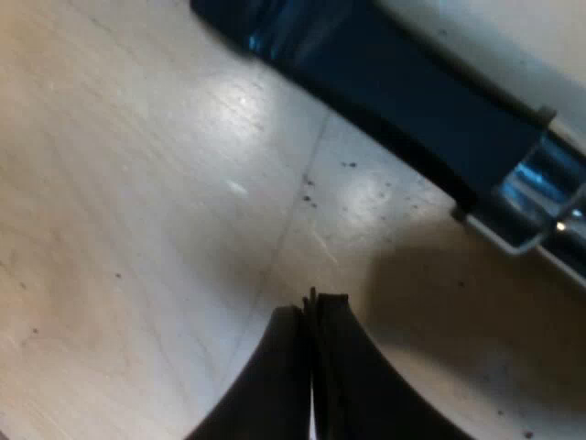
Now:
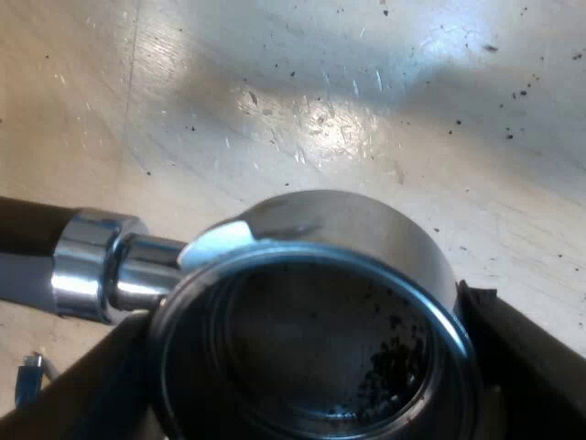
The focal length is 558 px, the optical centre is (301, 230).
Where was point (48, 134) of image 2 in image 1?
[98, 362]
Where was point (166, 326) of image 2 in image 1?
moved
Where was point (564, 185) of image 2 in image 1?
out of view
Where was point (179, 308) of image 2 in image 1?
moved
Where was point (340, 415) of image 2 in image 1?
out of view
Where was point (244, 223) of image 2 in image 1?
moved
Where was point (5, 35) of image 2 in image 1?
[64, 215]
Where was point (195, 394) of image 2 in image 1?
out of view
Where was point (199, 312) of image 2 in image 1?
out of view
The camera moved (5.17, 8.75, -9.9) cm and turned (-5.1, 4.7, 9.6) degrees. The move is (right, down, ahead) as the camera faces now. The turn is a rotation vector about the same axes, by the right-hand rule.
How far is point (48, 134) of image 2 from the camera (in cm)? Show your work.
In image 1: (98, 362)
Lens distortion: small
Corrected for the turn = (98, 362) rotated by (5.1, -4.7, -9.6) degrees = (71, 350)
Shift in y = 350 − 134 = 216 px
Pixels from centre = 350 − 230 = 120 px
Depth = (focal length × move down − pixels from centre × move ahead) ÷ shift = (558 × 8.75 − 120 × (-9.9)) ÷ 216 = (4882.5 − (-1188)) ÷ 216 = 6070.5 ÷ 216 = 28.1 cm
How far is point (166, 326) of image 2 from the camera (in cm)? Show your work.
In image 1: it moved, so can't triangulate
Estimated depth ≈ 10.0 cm
